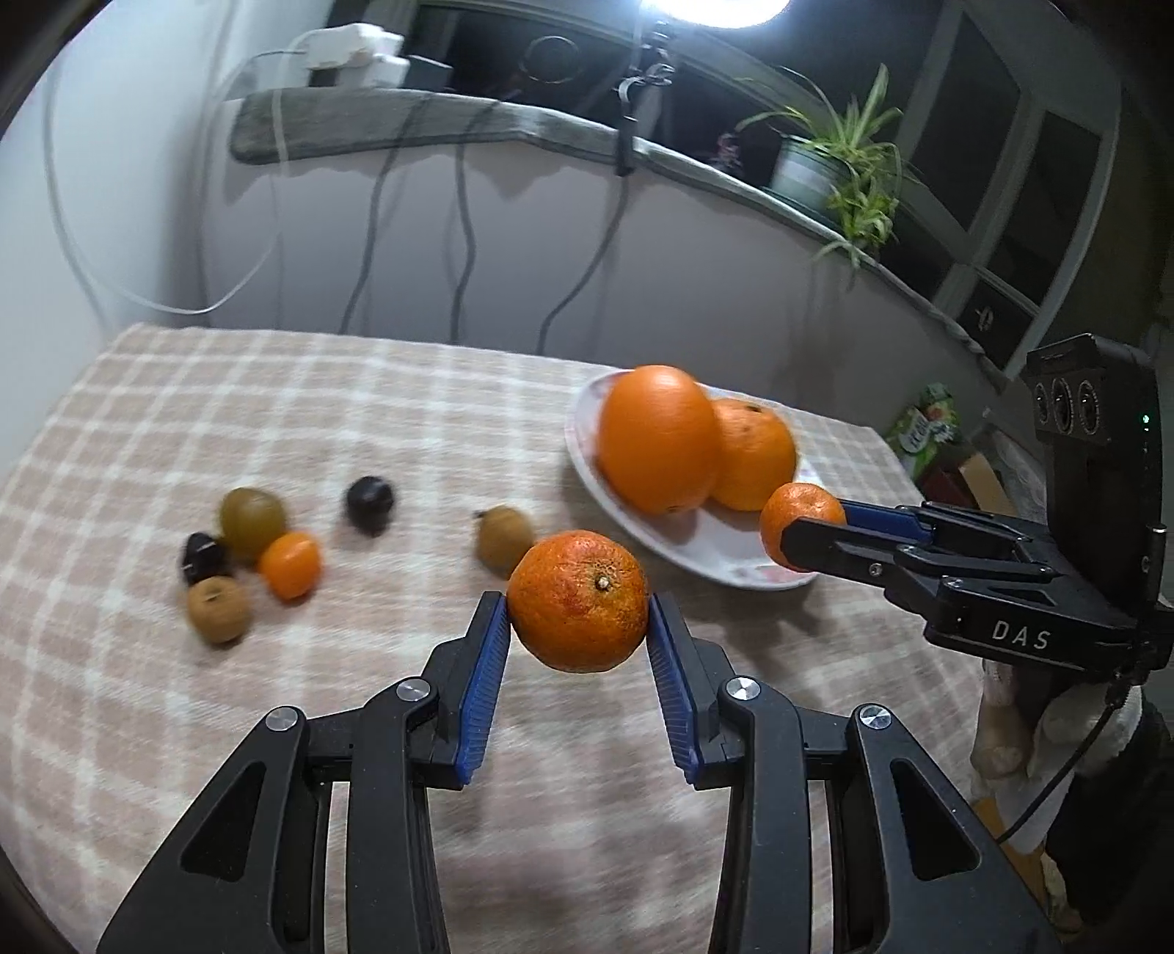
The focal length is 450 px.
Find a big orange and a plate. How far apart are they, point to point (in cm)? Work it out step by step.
Big orange: at (658, 442), depth ≈ 19.9 cm
Plate: at (715, 541), depth ≈ 24.8 cm
Difference across the image ≈ 6.7 cm
Depth difference = 24.8 - 19.9 = 4.9 cm
Distance = √(difference across the image² + depth difference²) = √(6.7² + 4.9²) = 8.3 cm
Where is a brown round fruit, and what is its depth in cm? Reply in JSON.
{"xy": [218, 607], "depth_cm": 12.2}
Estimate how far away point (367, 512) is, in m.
0.184
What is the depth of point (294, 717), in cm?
6.3
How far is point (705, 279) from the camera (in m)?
0.504
